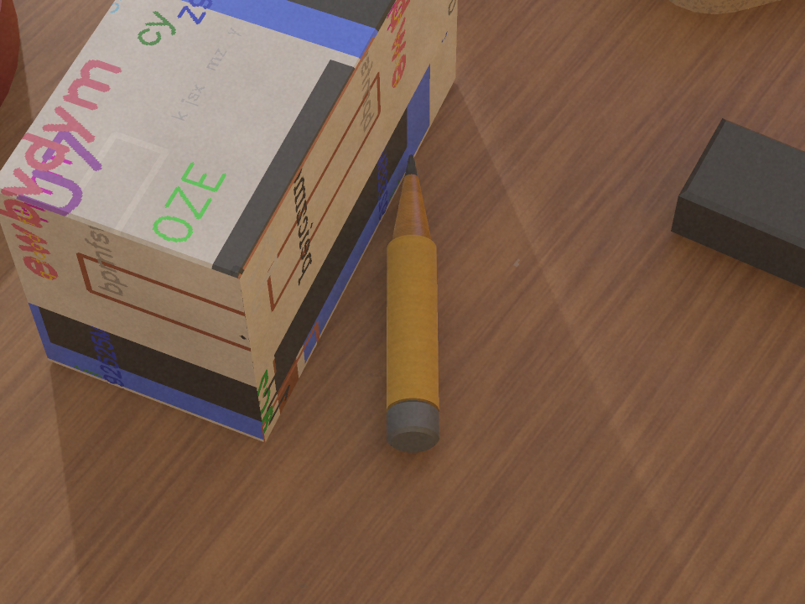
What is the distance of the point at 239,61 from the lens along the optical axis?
0.41m

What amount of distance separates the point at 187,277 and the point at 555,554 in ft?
0.38

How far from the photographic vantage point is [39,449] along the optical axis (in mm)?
444

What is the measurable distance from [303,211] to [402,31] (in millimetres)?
59

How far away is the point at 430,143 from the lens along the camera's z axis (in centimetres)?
49.5

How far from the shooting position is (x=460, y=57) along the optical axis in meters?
0.51

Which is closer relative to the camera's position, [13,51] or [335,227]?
[335,227]

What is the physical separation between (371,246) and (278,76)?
80 mm

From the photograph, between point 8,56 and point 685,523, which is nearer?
point 685,523

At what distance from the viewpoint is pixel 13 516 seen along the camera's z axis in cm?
43.4

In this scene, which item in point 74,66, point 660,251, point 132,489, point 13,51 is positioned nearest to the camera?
point 74,66

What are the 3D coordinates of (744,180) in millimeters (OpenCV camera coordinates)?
(89, -32, 463)

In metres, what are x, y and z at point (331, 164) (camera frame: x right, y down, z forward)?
(-0.017, -0.032, 0.417)

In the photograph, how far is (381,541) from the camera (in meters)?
0.43

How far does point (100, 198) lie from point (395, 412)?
0.307 feet

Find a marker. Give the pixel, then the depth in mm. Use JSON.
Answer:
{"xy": [412, 325], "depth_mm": 447}

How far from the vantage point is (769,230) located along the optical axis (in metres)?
0.46

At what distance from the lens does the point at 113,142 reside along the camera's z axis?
399 millimetres
